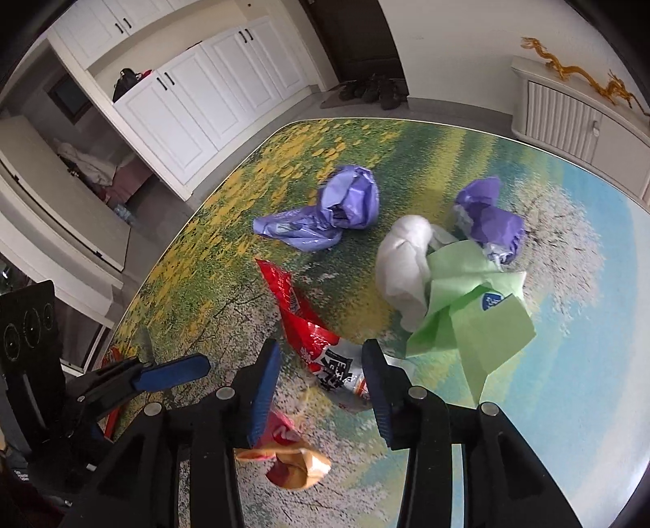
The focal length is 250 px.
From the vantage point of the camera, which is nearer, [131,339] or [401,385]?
[401,385]

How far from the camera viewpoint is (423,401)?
69 millimetres

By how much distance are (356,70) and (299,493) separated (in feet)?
7.645

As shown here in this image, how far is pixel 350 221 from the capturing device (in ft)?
0.549

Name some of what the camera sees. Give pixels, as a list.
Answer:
- pink ice-cream wrapper (288, 459)
- red snack wrapper (308, 333)
- white wad (406, 264)

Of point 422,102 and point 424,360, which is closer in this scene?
point 424,360

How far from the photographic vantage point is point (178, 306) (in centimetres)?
23.3

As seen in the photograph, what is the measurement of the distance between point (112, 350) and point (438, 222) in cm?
38.8

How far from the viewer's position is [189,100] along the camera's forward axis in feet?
3.719

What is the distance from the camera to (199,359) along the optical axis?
0.148m

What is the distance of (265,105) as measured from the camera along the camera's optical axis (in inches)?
61.10

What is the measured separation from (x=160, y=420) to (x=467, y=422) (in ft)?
0.315

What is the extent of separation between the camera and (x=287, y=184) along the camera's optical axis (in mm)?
259

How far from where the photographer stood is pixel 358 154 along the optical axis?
0.238 m

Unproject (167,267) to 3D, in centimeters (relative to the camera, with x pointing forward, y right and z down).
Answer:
(28.2, -20.0, -2.0)

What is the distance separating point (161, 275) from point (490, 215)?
0.352 meters

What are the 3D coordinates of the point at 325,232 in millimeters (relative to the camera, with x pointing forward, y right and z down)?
(177, 3, -36)

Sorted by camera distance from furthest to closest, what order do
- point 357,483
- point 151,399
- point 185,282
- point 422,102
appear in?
1. point 422,102
2. point 185,282
3. point 151,399
4. point 357,483
